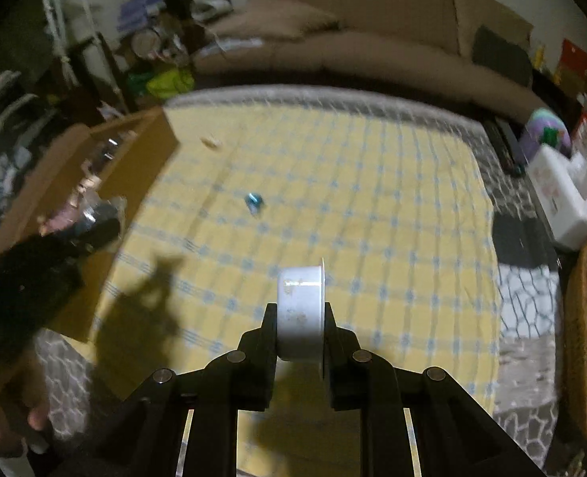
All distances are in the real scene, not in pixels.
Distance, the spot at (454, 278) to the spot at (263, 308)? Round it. About 21 cm.
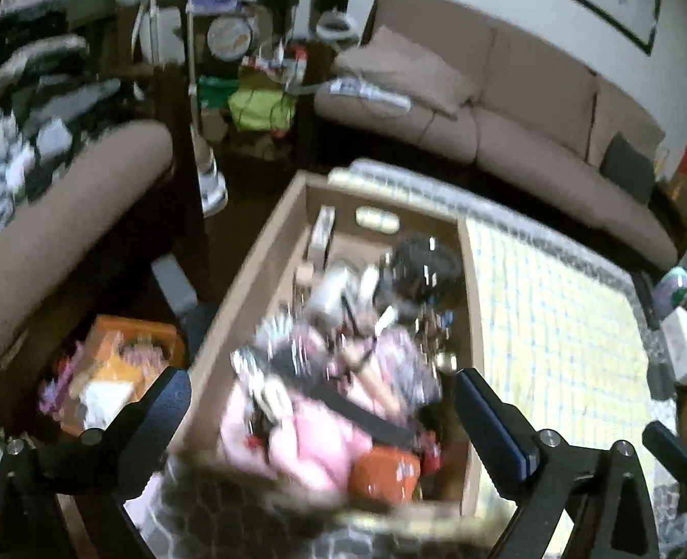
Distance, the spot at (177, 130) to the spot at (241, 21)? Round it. About 90 cm.
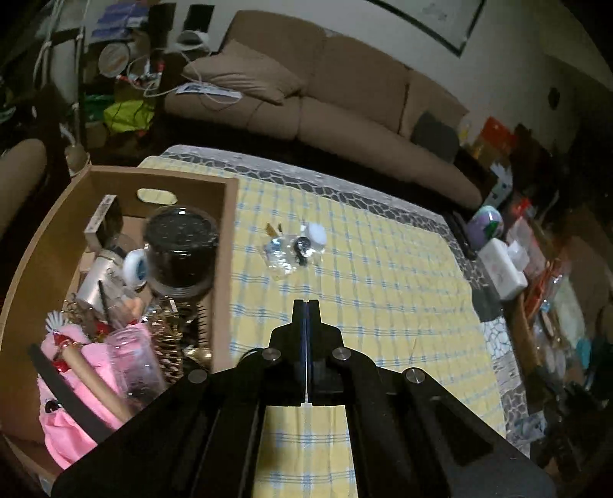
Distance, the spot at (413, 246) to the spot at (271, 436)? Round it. About 45 cm.
